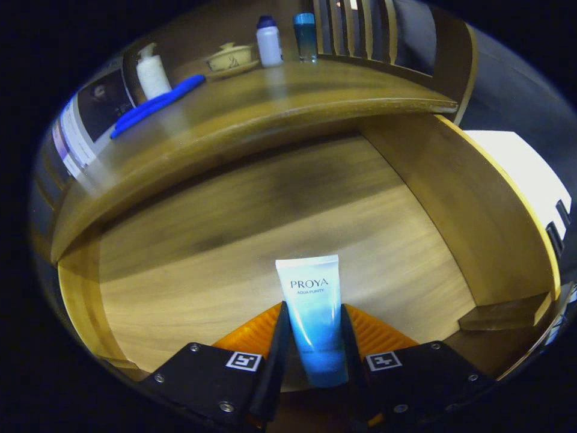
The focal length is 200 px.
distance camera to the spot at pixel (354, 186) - 0.209 m.
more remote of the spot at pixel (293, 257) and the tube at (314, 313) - The spot at pixel (293, 257).
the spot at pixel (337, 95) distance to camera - 0.100 m.
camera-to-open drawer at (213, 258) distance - 0.192 m.
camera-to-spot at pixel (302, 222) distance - 0.196 m.
